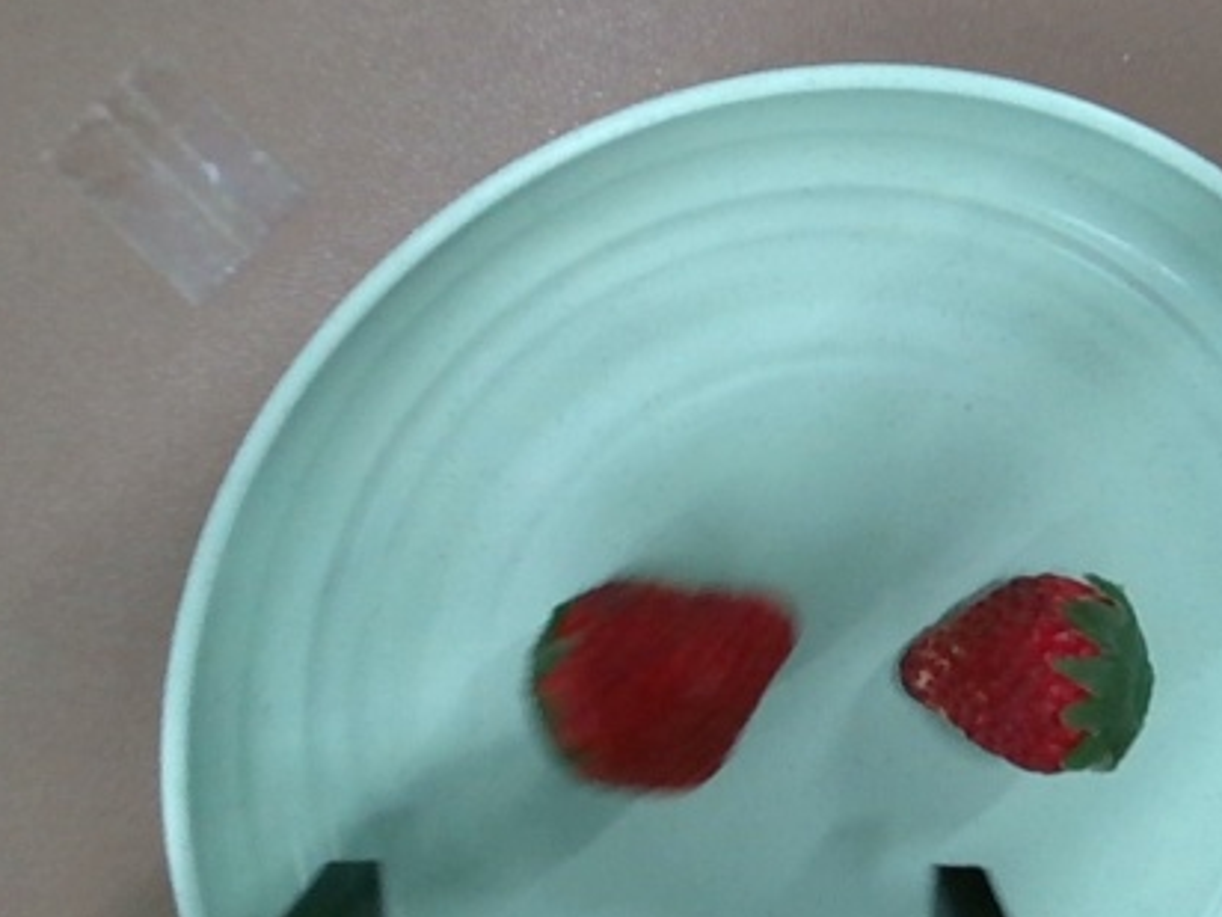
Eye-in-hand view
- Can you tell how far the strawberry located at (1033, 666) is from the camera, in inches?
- approx. 6.4 in
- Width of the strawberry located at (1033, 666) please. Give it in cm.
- approx. 3.7 cm
